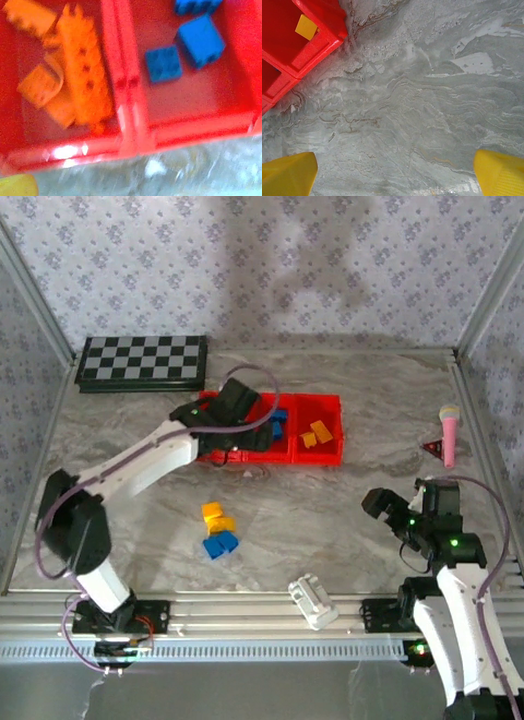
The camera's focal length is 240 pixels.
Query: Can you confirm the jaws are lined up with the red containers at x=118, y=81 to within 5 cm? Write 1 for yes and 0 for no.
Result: 1
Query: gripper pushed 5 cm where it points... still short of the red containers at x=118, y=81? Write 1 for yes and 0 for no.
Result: 1
